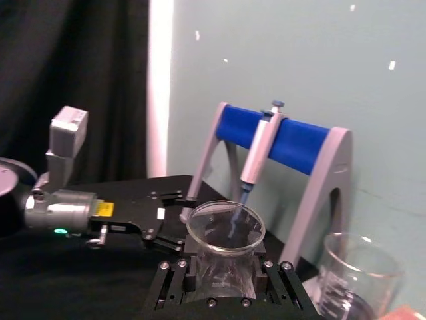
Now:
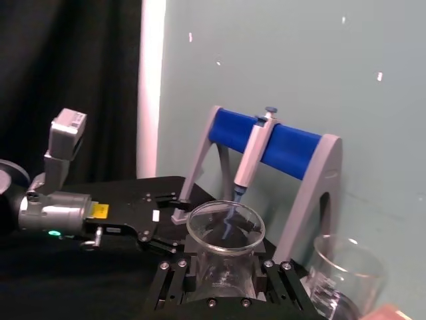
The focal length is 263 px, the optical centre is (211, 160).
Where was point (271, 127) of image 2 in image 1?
[278, 121]
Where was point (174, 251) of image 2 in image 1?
[178, 249]
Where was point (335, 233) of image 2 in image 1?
[347, 230]
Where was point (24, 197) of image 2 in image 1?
[30, 196]
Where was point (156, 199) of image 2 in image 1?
[161, 196]
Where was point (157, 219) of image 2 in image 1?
[162, 217]
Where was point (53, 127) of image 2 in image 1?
[53, 125]
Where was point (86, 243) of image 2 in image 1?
[91, 240]
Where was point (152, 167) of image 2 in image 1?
[162, 167]
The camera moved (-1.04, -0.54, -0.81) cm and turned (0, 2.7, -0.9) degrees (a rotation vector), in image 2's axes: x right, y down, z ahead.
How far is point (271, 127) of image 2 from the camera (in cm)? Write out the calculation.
Same point in image 1: (278, 121)
Lens distortion: small
Corrected for the turn = (278, 121) rotated by (0, -2.7, 0.9) degrees = (266, 122)
Shift in x = 266 - 271 = -5 px, too small to triangulate
Estimated depth ≈ 42.3 cm
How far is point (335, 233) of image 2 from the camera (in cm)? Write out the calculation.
Same point in image 1: (347, 230)
Lens distortion: small
Corrected for the turn = (347, 230) rotated by (0, -2.7, 0.9) degrees = (331, 230)
Shift in x = 331 - 335 = -4 px, too small to triangulate
Estimated depth ≈ 45.0 cm
